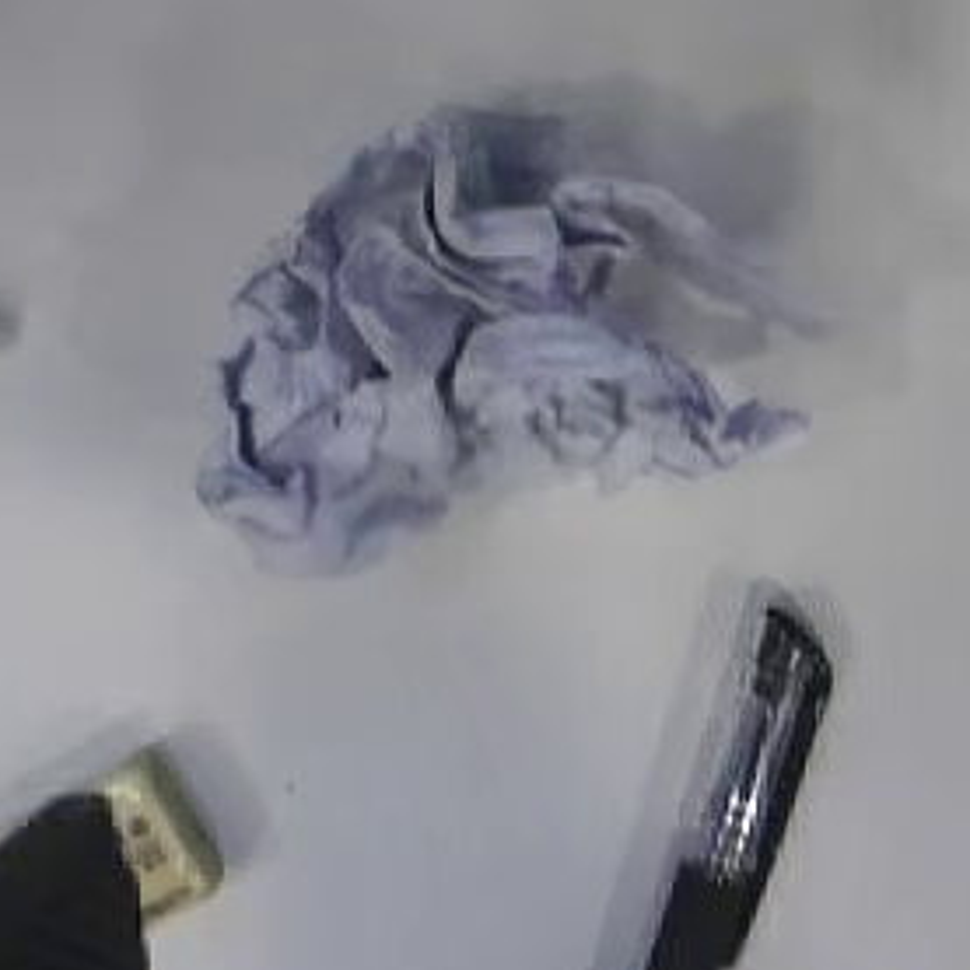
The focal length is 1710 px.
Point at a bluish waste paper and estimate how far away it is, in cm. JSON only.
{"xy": [467, 320], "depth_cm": 20.7}
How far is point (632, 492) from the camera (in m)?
0.247
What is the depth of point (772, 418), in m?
0.223
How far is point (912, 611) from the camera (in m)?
0.249
